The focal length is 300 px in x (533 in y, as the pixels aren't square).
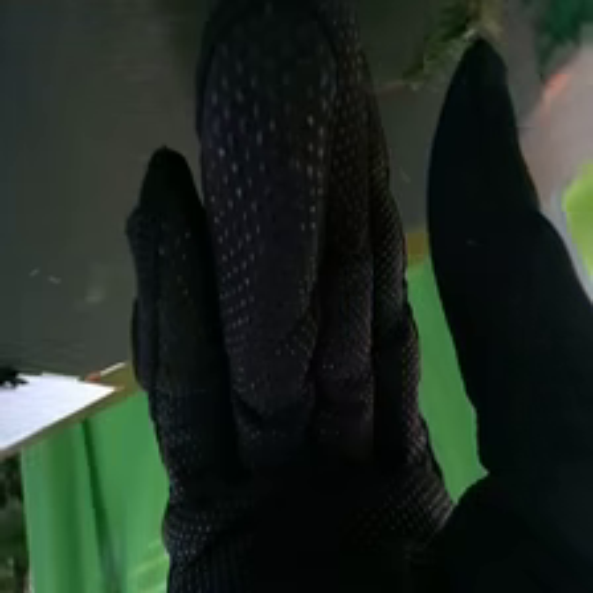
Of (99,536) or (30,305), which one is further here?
(99,536)

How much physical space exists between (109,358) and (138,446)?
3.635 ft

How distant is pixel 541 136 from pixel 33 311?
42.2cm

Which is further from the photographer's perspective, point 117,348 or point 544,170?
point 544,170

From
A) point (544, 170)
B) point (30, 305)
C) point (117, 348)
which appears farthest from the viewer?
point (544, 170)

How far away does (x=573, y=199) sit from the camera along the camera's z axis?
201.1cm

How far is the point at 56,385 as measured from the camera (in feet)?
0.947

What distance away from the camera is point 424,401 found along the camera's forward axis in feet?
3.935

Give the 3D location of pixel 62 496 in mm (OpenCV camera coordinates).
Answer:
(-970, 465, 1212)

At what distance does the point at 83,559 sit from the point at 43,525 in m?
0.180

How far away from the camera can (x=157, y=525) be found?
1207 millimetres

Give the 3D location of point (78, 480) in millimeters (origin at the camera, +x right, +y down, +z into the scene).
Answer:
(-914, 433, 1224)

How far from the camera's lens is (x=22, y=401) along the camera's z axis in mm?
284

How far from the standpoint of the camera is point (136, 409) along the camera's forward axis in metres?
1.256

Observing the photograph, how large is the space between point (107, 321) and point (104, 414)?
49.04 inches

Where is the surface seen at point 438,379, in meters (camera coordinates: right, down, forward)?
(0.560, 0.194, 1.202)

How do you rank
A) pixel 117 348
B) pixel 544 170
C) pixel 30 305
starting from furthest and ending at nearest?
pixel 544 170, pixel 117 348, pixel 30 305

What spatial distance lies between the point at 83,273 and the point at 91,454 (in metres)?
1.338

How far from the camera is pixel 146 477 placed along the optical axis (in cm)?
122.6

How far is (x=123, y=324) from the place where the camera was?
253 mm

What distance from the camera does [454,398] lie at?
1191 mm

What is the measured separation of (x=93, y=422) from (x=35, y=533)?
12.11 inches

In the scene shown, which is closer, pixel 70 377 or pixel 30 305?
pixel 30 305
